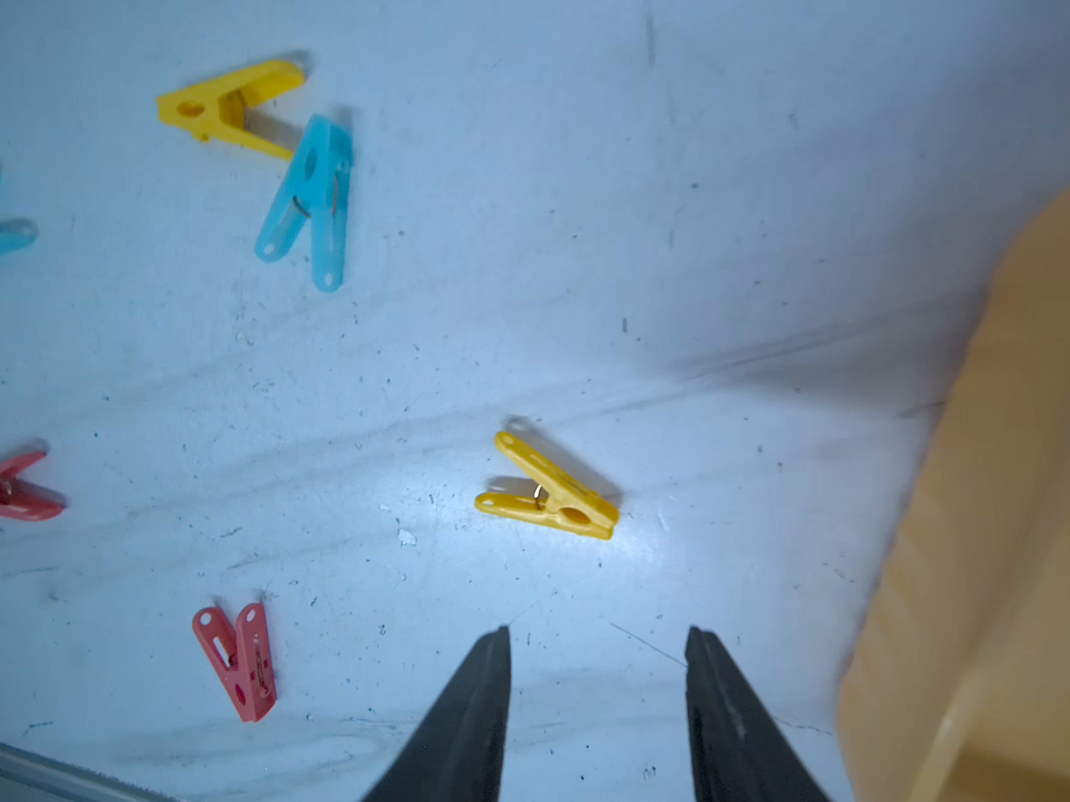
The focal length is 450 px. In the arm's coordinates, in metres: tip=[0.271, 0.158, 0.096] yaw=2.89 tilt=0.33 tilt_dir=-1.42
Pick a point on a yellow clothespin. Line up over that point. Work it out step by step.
Yellow clothespin: pixel (576, 510)
Going straight down, the gripper lands at: (632, 500)
Error right in the image: about -0.023 m
Error up in the image: about -0.005 m
Image right, in the arm's axes = (cos(yaw), sin(yaw)) = (cos(2.89), sin(2.89)) = (-0.969, 0.249)
Image up, in the arm's axes = (-sin(yaw), cos(yaw)) = (-0.249, -0.969)
Move = error right * image right + error up * image up = -0.023 * (-0.969, 0.249) + (-0.005) * (-0.249, -0.969) = (0.024, -0.001) m
Goal = tip + move = (0.271, 0.158) + (0.024, -0.001) = (0.295, 0.157) m
Length of the move = sqrt(0.024^2 + (-0.001)^2) = 0.024 m
Already lined up (within 0.02 m)? 0.024 >= 0.02, so no
